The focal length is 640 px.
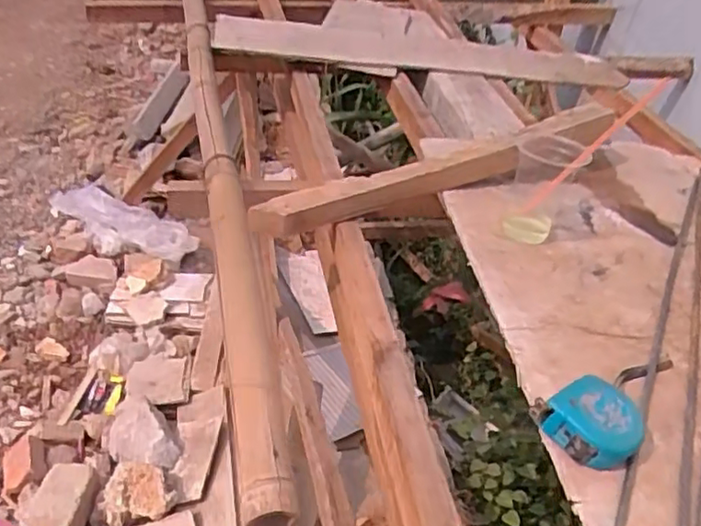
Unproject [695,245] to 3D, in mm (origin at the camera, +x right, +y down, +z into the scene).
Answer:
(465, -20, 900)

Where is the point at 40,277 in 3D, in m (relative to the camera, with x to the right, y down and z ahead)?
(-0.976, 0.045, 1.951)

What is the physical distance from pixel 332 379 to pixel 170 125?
3.288 ft

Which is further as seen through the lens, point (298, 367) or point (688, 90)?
point (688, 90)

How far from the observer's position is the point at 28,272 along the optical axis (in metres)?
1.962

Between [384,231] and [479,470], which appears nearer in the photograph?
[479,470]

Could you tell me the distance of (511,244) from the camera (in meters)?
0.830

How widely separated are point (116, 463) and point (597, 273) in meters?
1.195

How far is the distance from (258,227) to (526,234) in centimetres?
35.1

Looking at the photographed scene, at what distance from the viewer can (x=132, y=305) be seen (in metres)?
1.881

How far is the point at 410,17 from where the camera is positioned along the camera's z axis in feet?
5.162

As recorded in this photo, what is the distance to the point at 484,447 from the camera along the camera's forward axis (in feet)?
6.433

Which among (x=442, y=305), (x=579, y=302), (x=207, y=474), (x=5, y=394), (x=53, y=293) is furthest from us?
(x=442, y=305)

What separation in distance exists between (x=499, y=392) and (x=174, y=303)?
1.377 meters

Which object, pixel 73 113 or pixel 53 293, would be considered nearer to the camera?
pixel 53 293

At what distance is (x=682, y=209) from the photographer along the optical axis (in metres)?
0.981

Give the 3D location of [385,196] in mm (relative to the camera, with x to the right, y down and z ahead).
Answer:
(45, -86, 860)

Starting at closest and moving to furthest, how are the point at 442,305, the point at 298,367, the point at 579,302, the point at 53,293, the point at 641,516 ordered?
the point at 641,516, the point at 579,302, the point at 298,367, the point at 53,293, the point at 442,305

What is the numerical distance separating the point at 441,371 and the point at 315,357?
1.113 m

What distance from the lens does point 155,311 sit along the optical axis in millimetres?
1875

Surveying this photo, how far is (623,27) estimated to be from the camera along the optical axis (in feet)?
7.400

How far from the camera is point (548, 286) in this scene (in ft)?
2.517

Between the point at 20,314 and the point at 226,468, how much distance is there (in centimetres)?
89.3
